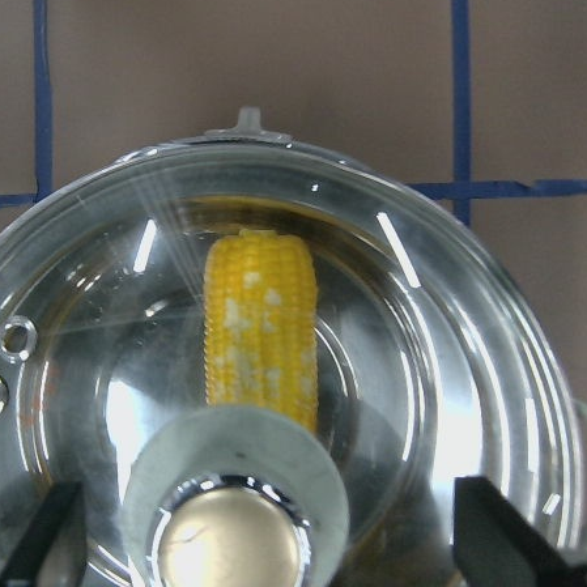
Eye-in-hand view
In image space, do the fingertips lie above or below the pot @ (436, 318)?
below

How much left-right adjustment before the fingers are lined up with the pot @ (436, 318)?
right 3.0in

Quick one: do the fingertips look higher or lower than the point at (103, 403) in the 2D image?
lower

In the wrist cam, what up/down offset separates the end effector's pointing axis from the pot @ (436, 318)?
up 1.3in

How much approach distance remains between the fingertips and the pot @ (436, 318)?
about 3.6in

